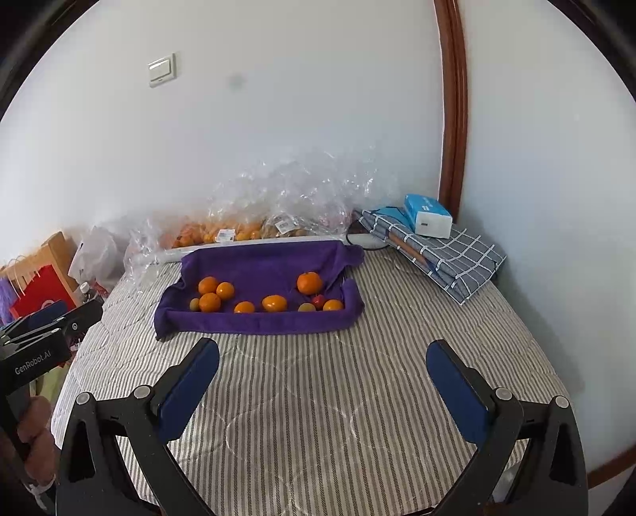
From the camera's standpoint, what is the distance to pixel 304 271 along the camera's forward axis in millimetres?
472

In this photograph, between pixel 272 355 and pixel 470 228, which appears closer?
pixel 272 355

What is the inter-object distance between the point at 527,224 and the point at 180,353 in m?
0.716

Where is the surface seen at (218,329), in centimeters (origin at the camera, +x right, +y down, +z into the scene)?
(-16.7, 9.5, 36.1)

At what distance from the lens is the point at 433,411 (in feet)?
0.803

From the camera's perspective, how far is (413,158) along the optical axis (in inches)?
24.51

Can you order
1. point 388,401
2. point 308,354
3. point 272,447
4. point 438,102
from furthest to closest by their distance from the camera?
point 438,102
point 308,354
point 388,401
point 272,447

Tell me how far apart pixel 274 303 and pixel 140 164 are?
24.03 inches

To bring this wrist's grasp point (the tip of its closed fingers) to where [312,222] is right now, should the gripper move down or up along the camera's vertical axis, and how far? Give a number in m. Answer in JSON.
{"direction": "up", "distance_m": 0.146}

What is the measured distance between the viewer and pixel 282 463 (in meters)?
0.205

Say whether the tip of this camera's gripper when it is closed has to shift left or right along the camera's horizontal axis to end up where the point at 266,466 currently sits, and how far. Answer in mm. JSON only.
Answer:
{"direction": "left", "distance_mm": 63}

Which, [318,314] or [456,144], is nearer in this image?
[318,314]

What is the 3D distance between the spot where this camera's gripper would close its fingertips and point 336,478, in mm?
195

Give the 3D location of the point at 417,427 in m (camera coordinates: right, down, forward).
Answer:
(0.112, 0.187, 0.231)

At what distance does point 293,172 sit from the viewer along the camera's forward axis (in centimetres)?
58.8

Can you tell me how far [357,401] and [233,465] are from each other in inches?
6.70

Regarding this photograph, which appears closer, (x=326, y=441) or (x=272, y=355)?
(x=326, y=441)

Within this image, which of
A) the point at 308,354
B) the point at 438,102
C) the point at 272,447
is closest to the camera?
the point at 272,447

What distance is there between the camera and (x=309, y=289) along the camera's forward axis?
0.408 meters

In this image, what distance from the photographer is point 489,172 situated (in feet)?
1.591

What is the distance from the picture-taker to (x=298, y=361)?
1.064 feet

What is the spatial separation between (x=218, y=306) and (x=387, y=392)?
301 mm

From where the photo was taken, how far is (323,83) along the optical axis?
49.0cm

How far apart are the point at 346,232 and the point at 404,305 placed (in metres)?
0.204

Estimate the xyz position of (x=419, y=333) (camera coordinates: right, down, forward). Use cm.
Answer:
(15.1, 9.9, 35.3)

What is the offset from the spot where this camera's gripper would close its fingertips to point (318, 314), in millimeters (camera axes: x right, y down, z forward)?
(-7, 28, 220)

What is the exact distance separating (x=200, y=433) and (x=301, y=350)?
188 millimetres
